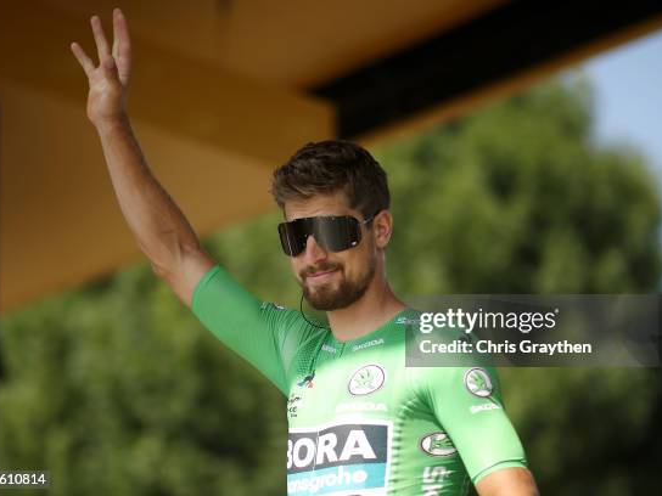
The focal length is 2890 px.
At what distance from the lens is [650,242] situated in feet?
98.0

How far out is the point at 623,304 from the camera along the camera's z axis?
555 cm

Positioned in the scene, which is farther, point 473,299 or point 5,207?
point 5,207

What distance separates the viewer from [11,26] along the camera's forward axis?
28.8ft

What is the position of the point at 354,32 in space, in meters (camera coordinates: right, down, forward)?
(0.09, -0.77, 10.36)

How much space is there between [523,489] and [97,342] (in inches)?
1239

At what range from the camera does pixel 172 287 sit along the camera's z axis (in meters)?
5.55

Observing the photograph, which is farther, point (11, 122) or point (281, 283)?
point (281, 283)

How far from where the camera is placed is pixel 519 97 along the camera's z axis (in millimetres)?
35026

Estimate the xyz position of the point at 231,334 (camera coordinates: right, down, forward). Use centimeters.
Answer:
(-19, 17, 550)

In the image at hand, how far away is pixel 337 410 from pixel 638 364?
808mm

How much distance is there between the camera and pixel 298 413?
510 centimetres

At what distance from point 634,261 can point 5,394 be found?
26.3ft

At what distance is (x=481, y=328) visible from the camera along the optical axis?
5.40 metres

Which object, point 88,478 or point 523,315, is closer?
point 523,315

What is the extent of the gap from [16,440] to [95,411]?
21.6 feet

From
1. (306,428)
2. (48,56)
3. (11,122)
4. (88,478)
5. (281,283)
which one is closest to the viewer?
(306,428)

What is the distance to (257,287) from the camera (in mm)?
29815

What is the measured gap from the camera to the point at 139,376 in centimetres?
3429

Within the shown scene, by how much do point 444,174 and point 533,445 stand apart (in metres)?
5.48

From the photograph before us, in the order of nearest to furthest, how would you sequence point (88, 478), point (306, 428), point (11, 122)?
point (306, 428) → point (11, 122) → point (88, 478)

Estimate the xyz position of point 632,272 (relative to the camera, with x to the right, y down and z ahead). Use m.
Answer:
(2.88, 0.24, 27.68)

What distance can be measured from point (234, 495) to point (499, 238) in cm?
393
